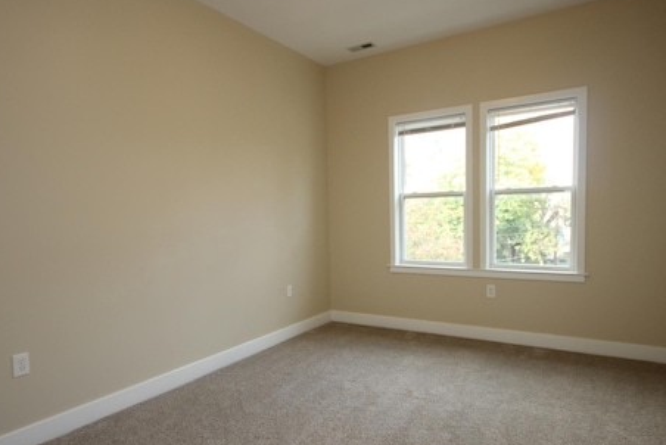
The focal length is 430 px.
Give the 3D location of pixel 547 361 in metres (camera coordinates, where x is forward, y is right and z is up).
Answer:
(3.48, 1.69, -1.10)

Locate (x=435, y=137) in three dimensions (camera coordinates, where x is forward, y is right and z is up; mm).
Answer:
(4331, 996, 827)

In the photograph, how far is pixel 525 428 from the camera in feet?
7.95

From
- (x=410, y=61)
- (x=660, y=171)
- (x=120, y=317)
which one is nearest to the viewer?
(x=120, y=317)

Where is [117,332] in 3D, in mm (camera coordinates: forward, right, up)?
(2668, -1372, -698)

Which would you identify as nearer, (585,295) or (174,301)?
(174,301)

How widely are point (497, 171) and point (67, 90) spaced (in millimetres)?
3431

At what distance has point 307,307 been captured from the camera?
14.9 ft

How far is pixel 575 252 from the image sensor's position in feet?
12.2

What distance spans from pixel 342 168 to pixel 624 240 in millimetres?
2617

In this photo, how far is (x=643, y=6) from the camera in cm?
340

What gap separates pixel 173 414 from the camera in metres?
2.57

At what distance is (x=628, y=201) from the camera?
3.49 m

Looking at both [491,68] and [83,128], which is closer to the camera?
[83,128]

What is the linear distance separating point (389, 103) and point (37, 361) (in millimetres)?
3669

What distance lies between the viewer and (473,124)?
4064mm

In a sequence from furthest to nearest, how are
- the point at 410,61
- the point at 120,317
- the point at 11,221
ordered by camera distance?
the point at 410,61 → the point at 120,317 → the point at 11,221

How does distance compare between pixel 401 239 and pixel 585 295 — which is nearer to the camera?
pixel 585 295

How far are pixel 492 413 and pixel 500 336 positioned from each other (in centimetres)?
152

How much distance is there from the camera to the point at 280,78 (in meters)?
4.16

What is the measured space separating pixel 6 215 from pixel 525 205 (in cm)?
381

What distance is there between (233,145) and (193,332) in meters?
1.54

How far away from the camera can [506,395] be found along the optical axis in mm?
2856
